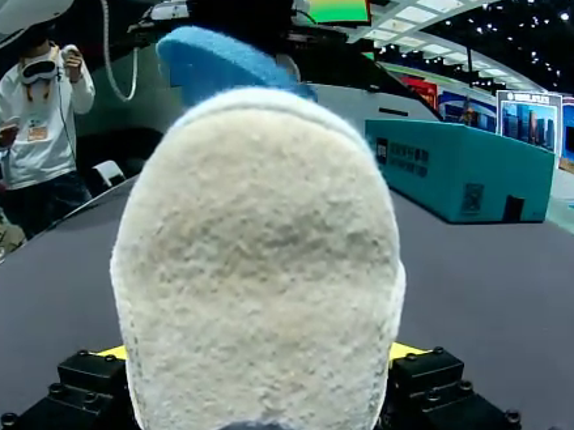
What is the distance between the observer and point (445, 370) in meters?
0.064

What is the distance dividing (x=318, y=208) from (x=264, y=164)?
1.2 cm

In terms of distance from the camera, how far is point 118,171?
1.721 m

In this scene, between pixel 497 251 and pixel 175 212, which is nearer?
pixel 175 212

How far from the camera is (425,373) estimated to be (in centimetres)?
6.3

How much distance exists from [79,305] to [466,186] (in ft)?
1.523

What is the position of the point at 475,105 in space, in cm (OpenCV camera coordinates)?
(388.6, -231.6, 440.0)

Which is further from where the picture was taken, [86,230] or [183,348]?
[86,230]

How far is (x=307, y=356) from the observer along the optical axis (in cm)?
4.8

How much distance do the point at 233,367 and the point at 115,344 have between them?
0.140 m

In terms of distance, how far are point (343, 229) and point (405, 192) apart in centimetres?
47.8

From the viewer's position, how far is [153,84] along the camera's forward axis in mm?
2173

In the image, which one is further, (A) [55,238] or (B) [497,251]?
(A) [55,238]

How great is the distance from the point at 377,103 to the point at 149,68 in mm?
2202

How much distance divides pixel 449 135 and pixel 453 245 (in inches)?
6.43

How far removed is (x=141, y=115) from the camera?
221.8 cm

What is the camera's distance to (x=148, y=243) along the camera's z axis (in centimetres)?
4.7

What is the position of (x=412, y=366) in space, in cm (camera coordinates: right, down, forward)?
(3.9, 4.4, 6.9)

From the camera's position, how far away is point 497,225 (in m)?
0.351

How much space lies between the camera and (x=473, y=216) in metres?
0.349

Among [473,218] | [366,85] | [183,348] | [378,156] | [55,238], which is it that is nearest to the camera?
[183,348]

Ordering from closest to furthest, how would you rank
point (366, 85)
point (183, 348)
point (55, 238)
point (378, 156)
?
point (183, 348), point (55, 238), point (378, 156), point (366, 85)

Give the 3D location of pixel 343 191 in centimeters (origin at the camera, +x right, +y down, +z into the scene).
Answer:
(1.0, -0.4, 5.0)
